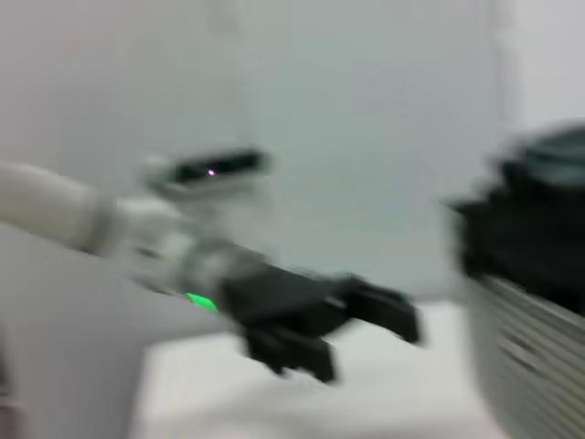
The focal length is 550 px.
distance from camera to the point at [104, 283] in inches? Digits only. 29.6
Judging from the image, how far is the point at [94, 175] from the point at [8, 320] in inches? Digits only. 9.0
What is the direct line distance between the point at [235, 103] and the point at [89, 172] in inches? Digits only. 8.4
What's the range from the camera to the point at [92, 305] in inches? Digits only. 29.8
Estimate the distance between the camera and the point at [8, 320]. [inches] Digits only. 29.5
